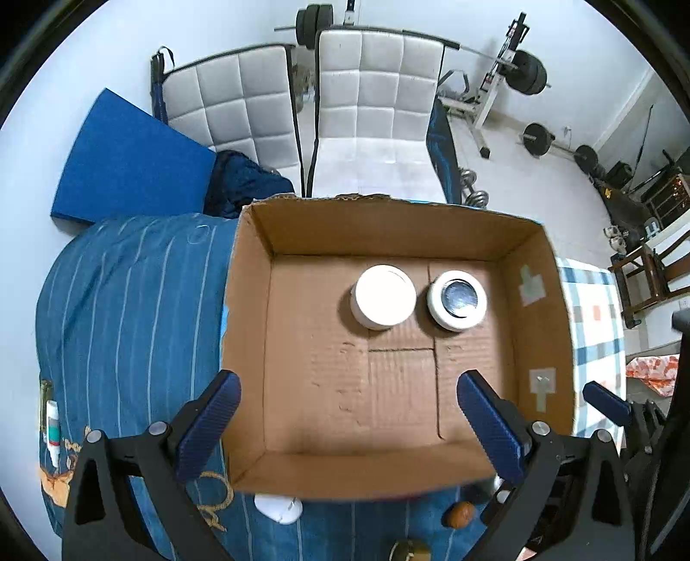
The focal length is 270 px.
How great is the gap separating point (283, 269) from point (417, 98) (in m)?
0.800

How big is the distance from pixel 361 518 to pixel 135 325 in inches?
15.46

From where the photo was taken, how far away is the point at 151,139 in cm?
42.4

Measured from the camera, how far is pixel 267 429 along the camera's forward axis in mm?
267

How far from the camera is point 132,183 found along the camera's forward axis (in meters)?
0.409

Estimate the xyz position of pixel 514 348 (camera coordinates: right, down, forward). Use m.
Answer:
(0.230, 0.076, 0.309)

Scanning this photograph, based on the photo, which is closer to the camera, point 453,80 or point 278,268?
point 278,268

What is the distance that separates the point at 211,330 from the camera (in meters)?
0.297

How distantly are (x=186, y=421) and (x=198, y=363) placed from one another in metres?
0.256

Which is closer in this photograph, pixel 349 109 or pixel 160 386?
pixel 160 386

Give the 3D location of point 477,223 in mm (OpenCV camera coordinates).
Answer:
(146, -79, 266)

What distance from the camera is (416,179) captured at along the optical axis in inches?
31.79

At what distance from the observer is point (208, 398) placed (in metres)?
0.082

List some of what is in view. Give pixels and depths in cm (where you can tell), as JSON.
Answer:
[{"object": "blue striped cover", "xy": [129, 324], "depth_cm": 28.0}, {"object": "open cardboard box", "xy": [534, 302], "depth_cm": 27.5}, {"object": "black label", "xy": [457, 300], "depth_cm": 29.9}, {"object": "plain white jar", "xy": [382, 297], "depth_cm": 28.9}, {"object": "small orange-brown ball", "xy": [460, 515]}]

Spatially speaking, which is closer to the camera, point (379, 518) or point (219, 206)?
point (379, 518)

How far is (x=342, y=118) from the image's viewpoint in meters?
0.774

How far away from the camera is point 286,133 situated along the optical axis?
678 millimetres

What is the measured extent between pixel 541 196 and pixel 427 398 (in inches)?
75.35
